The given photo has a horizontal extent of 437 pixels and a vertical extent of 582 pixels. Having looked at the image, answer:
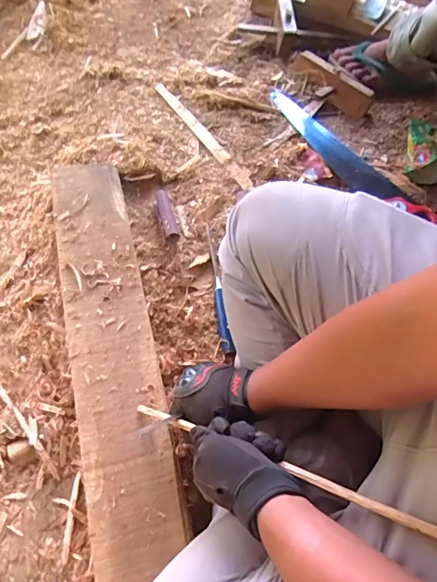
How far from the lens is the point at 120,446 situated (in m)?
0.552

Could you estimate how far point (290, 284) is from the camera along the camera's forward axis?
19.89 inches

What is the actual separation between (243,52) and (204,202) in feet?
1.543

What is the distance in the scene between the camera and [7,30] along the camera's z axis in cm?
95.4

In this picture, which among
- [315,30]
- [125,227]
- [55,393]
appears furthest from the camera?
[315,30]

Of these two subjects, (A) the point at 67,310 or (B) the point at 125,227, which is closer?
(A) the point at 67,310

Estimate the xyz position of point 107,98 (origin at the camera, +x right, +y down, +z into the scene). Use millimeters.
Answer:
(-237, -411, 898)

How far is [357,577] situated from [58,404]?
0.461 metres

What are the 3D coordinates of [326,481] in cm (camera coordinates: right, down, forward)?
(10.2, 17.9, 39.7)

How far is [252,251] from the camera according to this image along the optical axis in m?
0.541

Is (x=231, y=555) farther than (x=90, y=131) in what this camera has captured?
No

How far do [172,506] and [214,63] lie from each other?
0.899 metres

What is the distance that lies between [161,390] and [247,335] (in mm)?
148

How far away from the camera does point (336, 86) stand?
905mm

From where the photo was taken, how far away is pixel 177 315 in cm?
69.5

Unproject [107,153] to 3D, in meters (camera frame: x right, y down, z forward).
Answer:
(-0.220, -0.273, 0.835)

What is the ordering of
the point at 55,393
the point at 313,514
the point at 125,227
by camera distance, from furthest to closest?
the point at 125,227 → the point at 55,393 → the point at 313,514

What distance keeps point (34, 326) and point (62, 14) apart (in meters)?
0.768

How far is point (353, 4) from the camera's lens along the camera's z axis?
3.298 ft

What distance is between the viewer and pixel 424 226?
0.489 metres

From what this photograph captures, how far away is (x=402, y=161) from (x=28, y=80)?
0.804m

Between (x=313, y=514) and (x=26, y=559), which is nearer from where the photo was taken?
(x=313, y=514)

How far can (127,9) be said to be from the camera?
105.8 cm
